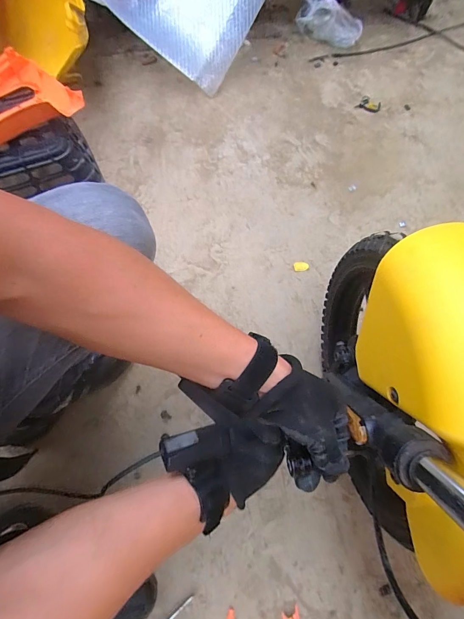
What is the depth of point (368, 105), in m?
0.884
